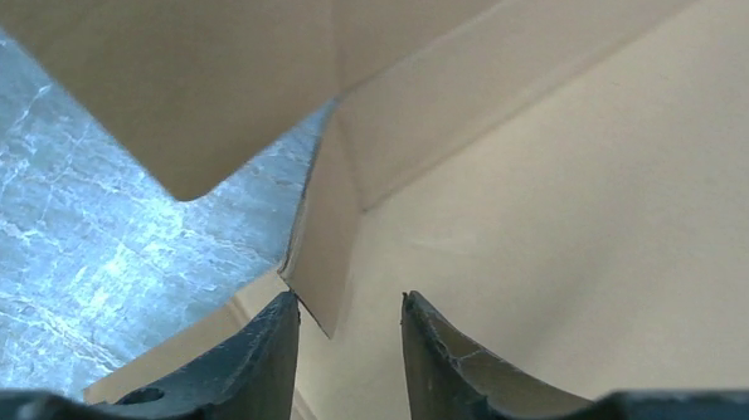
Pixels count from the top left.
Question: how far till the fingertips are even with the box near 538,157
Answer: 8.4 cm

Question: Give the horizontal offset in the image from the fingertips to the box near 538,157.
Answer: right by 8.2 cm

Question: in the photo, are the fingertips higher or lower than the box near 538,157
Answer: lower

